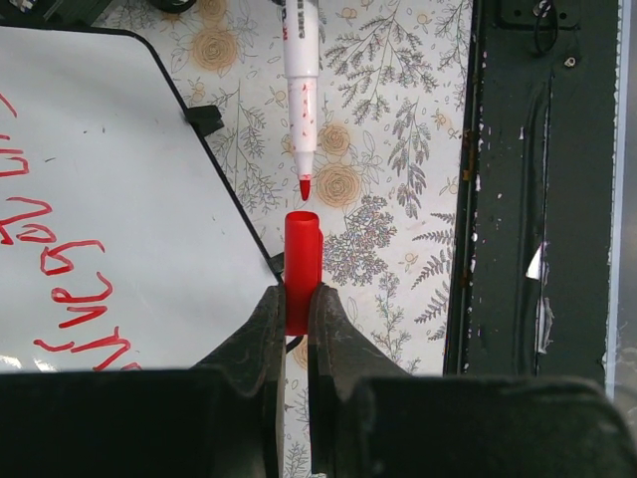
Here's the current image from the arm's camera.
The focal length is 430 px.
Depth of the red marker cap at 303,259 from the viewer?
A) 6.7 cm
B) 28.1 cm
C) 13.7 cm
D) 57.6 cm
C
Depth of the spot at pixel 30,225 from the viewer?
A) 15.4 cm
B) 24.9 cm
B
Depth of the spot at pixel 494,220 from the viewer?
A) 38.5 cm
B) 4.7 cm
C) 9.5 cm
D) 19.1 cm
A
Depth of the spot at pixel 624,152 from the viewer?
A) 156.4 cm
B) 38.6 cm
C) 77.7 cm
B
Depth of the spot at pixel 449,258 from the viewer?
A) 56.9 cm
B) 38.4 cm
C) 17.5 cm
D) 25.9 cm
B
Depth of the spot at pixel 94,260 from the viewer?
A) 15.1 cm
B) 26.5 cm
B
